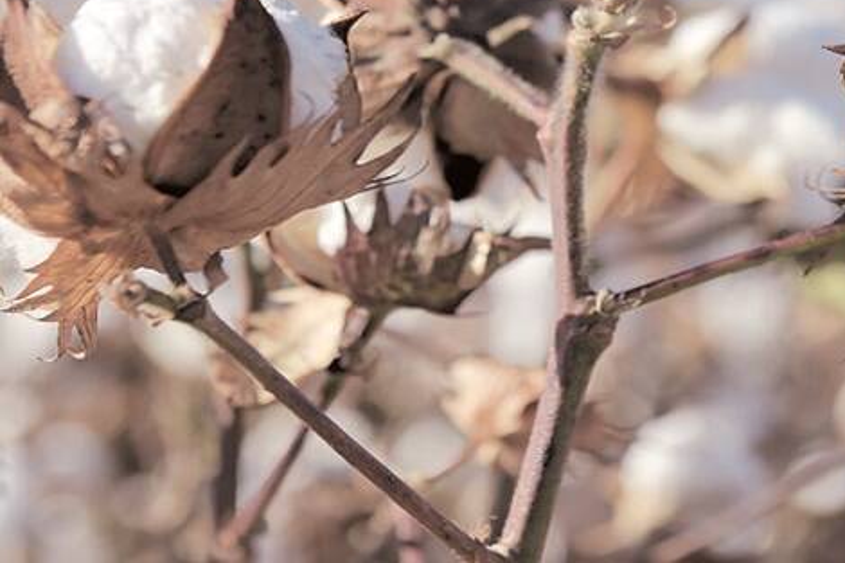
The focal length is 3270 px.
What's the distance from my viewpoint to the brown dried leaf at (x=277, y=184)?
50.3 cm

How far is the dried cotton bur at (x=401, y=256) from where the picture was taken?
61.0 cm

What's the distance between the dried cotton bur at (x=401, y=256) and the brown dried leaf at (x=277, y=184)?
10.9 cm

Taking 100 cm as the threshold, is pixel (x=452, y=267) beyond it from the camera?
No

